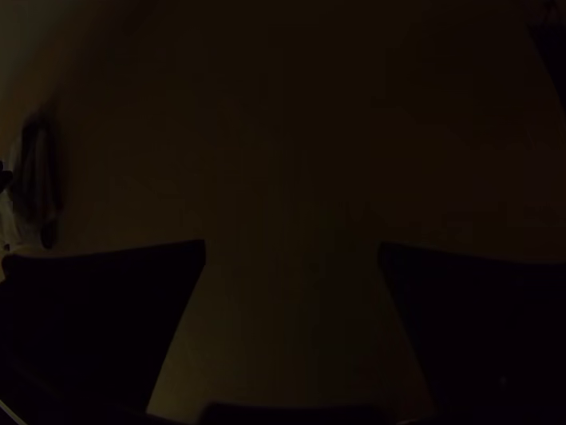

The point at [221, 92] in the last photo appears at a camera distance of 0.21 m.
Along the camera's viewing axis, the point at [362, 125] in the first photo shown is 0.18 m out.
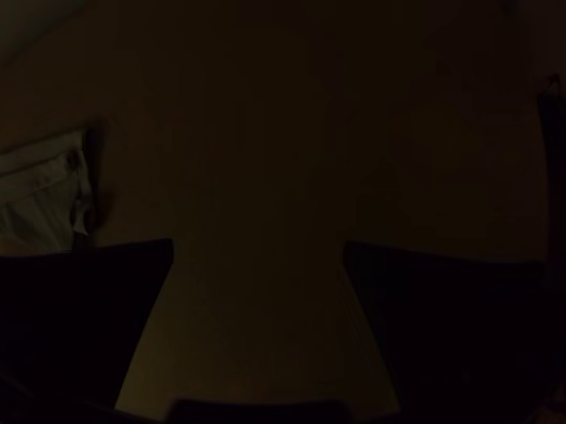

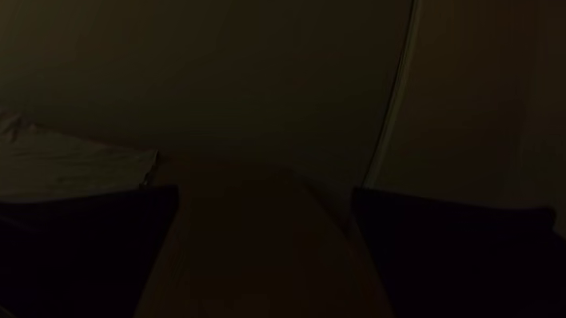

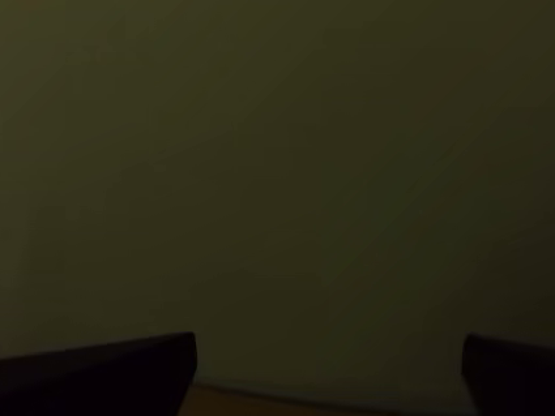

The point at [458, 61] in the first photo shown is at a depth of 0.16 m.
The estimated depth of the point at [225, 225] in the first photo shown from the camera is 0.22 m.
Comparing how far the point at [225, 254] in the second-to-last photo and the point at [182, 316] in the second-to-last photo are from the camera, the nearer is the point at [182, 316] in the second-to-last photo.
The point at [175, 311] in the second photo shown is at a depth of 0.26 m.
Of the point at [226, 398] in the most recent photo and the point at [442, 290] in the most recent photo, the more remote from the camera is the point at [226, 398] in the most recent photo.
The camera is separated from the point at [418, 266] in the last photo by 0.53 m.
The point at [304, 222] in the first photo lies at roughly 0.20 m from the camera.
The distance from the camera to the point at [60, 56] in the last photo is 0.51 m.
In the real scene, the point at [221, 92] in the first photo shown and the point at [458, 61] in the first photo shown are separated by 0.20 m, point to point.
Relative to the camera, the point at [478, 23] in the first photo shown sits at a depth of 0.15 m.
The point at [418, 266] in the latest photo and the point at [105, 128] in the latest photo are 0.42 m apart.
